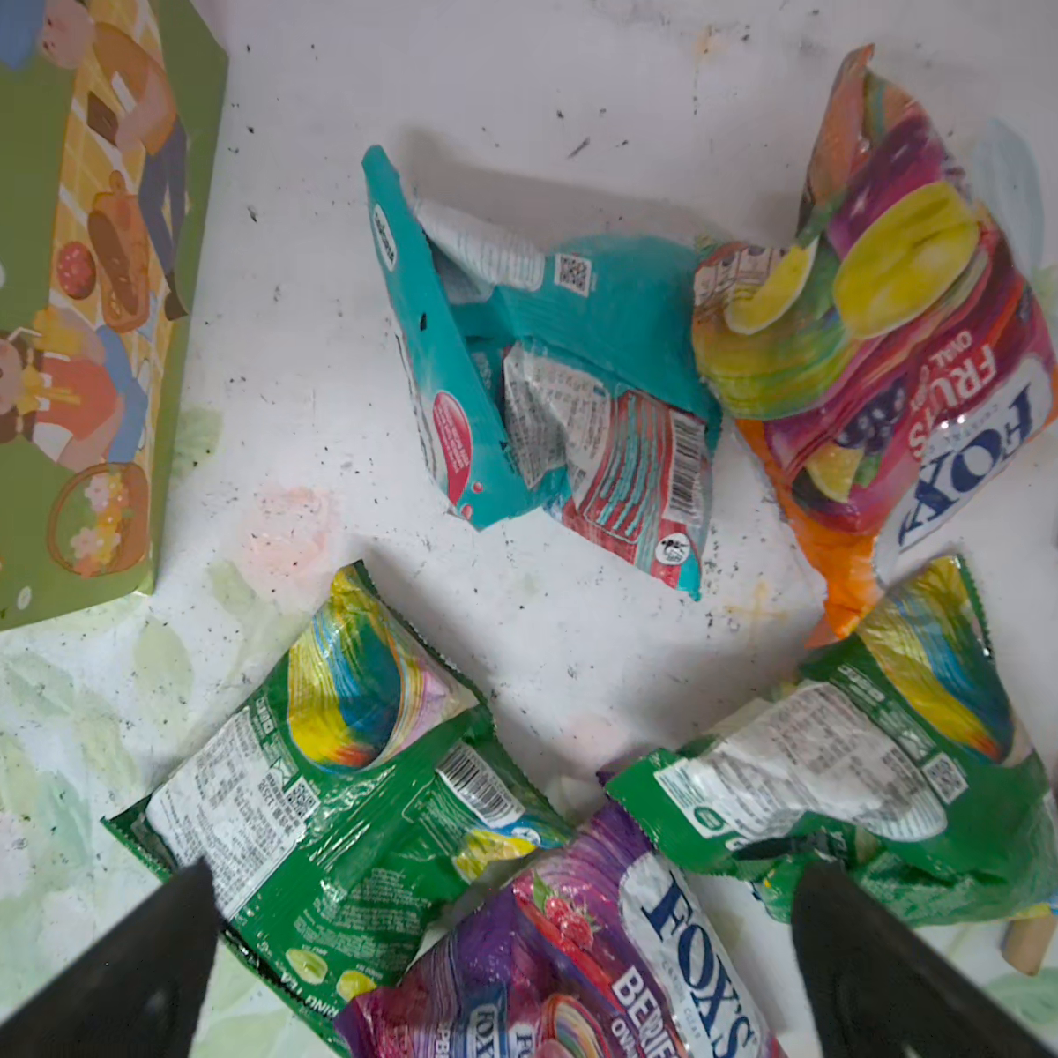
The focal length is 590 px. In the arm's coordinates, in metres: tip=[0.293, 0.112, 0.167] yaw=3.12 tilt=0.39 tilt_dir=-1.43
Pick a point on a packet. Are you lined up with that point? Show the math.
Packet: pixel (354, 795)
Going straight down, the gripper lands at: (523, 653)
Error right in the image ≈ -0.059 m
Error up in the image ≈ -0.038 m
Image right, in the arm's axes = (cos(yaw), sin(yaw)) = (cos(3.12), sin(3.12)) = (-1.000, 0.022)
Image up, in the arm's axes = (-sin(yaw), cos(yaw)) = (-0.022, -1.000)
Move = error right · image right + error up · image up = -0.059 · (-1.000, 0.022) + (-0.038) · (-0.022, -1.000) = (0.060, 0.037) m
Goal = tip + move = (0.293, 0.112) + (0.060, 0.037) = (0.353, 0.149) m
Distance to move = √(0.060² + 0.037²) = 0.070 m
Lined up (within 0.02 m)? 0.070 ≥ 0.02, so no
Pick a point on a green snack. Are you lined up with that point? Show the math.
Green snack: pixel (877, 769)
Going straight down, the gripper lands at: (523, 653)
Error right in the image ≈ 0.116 m
Error up in the image ≈ -0.021 m
Image right, in the arm's axes = (cos(yaw), sin(yaw)) = (cos(3.12), sin(3.12)) = (-1.000, 0.022)
Image up, in the arm's axes = (-sin(yaw), cos(yaw)) = (-0.022, -1.000)
Move = error right · image right + error up · image up = 0.116 · (-1.000, 0.022) + (-0.021) · (-0.022, -1.000) = (-0.116, 0.024) m
Goal = tip + move = (0.293, 0.112) + (-0.116, 0.024) = (0.177, 0.136) m
Distance to move = √((-0.116)² + 0.024²) = 0.118 m
Lined up (within 0.02 m)? 0.118 ≥ 0.02, so no
